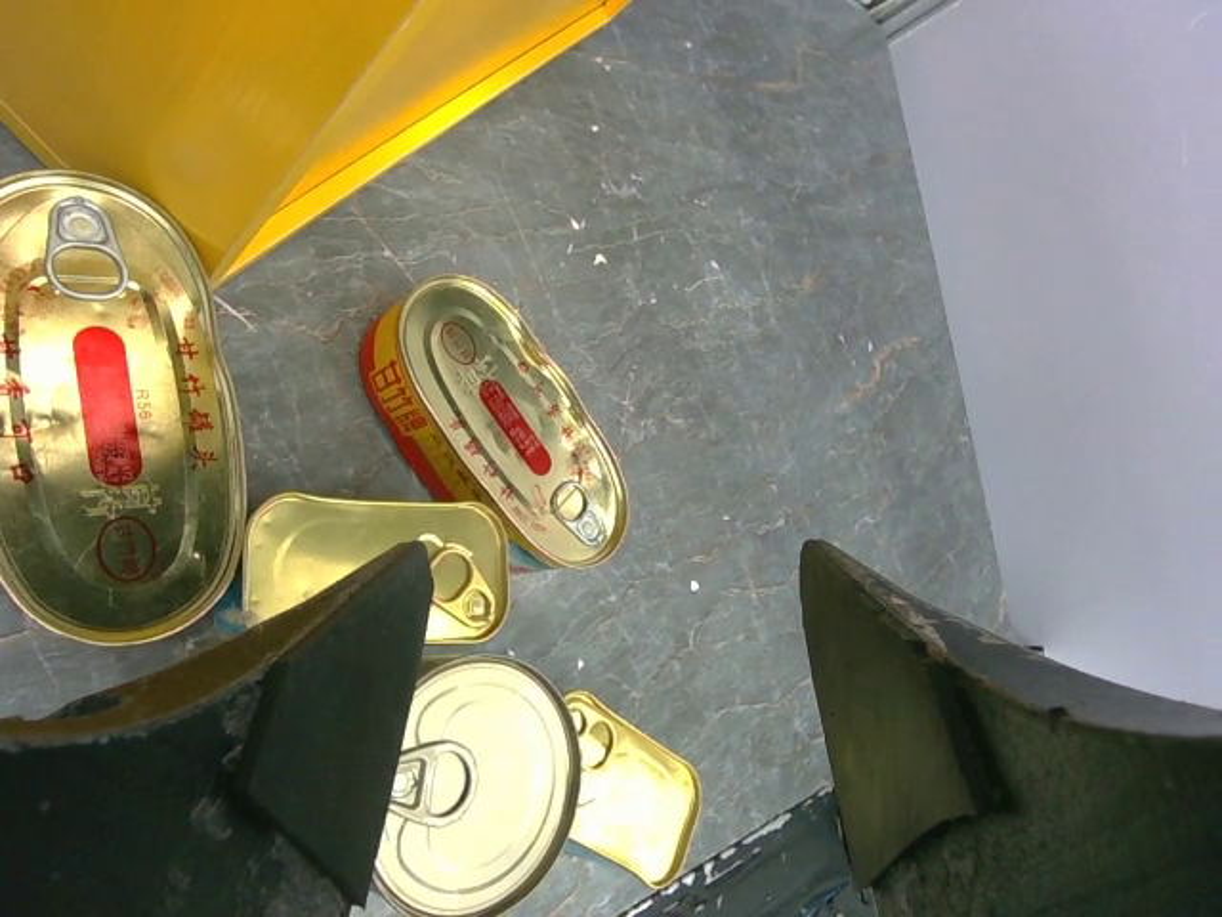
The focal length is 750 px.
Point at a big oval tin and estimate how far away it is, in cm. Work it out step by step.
Position in the image: (115, 461)
Opposite edges: (122, 188), (122, 642)
Size in pixels = 642 - 188 = 454 px
True size ≈ 14.3 cm
Depth = focal length × true size / size in pixels = 750 × 14.3 / 454 = 23.6 cm
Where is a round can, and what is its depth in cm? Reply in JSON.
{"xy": [480, 784], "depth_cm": 21.9}
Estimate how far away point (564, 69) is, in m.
0.457
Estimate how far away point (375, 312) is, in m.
0.340
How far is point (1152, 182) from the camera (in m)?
0.692
